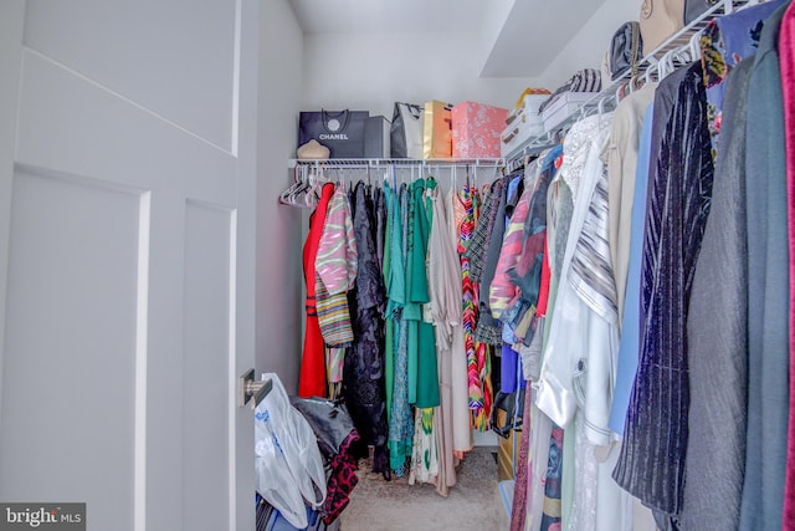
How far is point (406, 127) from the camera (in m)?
1.905
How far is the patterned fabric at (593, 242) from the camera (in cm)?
75.0
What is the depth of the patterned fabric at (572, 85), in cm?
121.9
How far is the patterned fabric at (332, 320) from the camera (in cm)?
161.4
